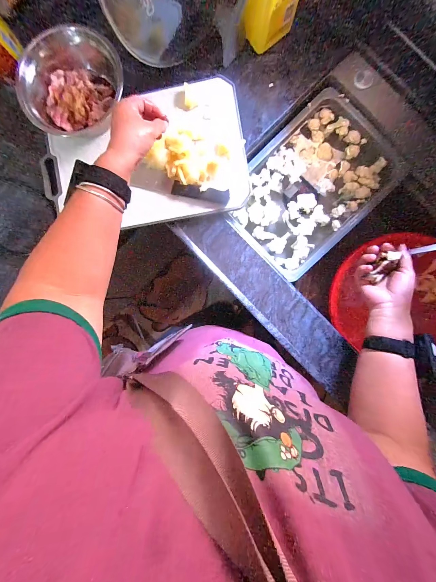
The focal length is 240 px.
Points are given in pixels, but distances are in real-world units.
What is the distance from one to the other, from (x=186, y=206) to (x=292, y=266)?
253mm

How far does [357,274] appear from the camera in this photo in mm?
430

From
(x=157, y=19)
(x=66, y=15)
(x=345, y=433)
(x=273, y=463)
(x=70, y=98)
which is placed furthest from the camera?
(x=66, y=15)

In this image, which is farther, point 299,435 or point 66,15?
point 66,15

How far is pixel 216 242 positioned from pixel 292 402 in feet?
1.059

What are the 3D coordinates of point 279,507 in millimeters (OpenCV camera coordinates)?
(41, 144, 159)

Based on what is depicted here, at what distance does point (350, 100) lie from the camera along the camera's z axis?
468 millimetres

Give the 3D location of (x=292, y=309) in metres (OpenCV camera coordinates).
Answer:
(0.148, 0.038, 0.476)

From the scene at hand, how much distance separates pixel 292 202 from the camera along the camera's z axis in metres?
0.513

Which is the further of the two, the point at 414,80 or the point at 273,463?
the point at 414,80

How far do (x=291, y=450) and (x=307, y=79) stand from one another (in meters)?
0.604

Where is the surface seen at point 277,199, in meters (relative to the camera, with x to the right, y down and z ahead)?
(0.128, -0.197, 0.517)

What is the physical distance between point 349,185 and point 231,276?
31.3cm

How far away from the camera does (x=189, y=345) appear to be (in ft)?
1.216

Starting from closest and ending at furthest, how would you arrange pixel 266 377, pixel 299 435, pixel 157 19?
pixel 299 435, pixel 266 377, pixel 157 19

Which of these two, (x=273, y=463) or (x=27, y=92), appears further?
(x=27, y=92)

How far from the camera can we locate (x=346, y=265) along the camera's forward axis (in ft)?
1.805

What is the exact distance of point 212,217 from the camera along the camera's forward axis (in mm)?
471

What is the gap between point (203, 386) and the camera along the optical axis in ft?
0.756

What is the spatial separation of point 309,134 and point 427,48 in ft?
0.653

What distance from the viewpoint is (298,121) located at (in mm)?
489

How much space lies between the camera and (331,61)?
0.445 m

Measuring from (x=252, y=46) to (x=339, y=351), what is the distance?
594mm
